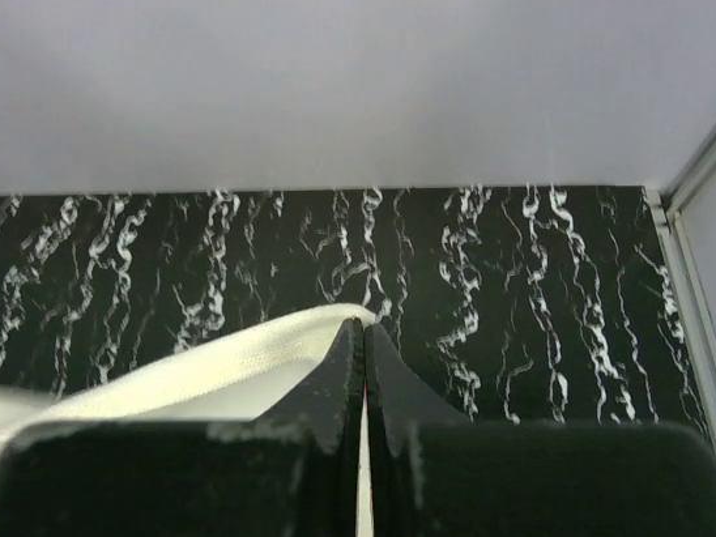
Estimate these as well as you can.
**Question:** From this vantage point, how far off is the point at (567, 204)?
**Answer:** 691 mm

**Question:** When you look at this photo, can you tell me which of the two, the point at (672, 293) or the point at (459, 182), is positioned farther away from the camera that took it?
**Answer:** the point at (459, 182)

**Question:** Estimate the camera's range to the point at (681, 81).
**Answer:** 536 mm

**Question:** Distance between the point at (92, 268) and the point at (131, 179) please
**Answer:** 138 mm

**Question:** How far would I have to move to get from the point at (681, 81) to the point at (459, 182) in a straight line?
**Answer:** 286 mm

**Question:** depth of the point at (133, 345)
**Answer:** 654 mm

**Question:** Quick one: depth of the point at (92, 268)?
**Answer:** 713 mm

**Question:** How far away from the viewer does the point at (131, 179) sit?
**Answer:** 744 mm

